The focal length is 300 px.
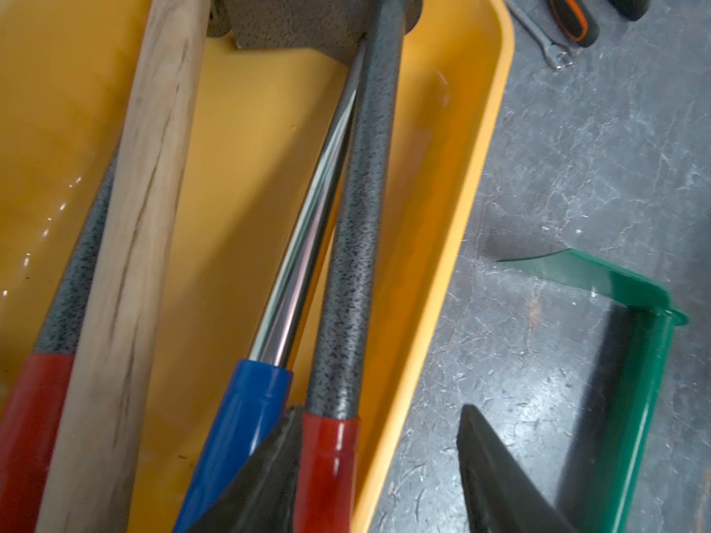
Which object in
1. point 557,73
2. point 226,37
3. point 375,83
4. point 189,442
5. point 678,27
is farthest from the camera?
point 678,27

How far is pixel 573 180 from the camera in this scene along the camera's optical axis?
9.48 inches

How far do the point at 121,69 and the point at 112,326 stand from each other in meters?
0.171

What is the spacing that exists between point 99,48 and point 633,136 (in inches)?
16.27

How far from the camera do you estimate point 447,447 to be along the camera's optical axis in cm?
19.8

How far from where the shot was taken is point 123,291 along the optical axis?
0.125 metres

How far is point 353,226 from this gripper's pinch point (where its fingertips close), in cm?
7.8

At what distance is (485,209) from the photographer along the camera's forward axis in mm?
231

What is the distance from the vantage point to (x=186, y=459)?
185 millimetres

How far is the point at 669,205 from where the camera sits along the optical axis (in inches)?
9.54

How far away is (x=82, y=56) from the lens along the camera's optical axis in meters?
0.181

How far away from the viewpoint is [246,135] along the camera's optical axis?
224 millimetres

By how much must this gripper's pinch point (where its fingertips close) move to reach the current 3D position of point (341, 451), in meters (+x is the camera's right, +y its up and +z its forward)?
(-0.013, -0.016, 0.016)

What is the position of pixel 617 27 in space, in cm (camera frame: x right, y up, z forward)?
(26.5, 22.7, 27.6)

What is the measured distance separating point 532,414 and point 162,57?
11.72 inches

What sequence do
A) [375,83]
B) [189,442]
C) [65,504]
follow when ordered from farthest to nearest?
[189,442] > [375,83] > [65,504]

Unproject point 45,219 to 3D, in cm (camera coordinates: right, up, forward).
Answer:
(-18.5, 2.6, 19.3)

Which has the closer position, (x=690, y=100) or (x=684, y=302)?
(x=684, y=302)

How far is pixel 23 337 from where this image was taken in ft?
0.618

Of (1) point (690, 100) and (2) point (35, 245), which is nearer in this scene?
(2) point (35, 245)

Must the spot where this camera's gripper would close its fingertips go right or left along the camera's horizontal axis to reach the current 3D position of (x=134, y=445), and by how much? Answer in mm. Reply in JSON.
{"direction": "left", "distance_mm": 89}

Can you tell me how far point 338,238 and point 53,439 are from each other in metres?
0.124

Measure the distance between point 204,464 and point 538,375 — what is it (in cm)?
21.2

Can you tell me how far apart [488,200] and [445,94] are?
0.086 metres

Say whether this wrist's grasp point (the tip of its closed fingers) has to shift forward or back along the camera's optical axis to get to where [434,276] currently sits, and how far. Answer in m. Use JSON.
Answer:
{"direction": "forward", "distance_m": 0.049}

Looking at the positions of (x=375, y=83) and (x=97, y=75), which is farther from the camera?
(x=97, y=75)

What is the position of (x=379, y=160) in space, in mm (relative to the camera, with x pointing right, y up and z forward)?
(13, 50, 149)
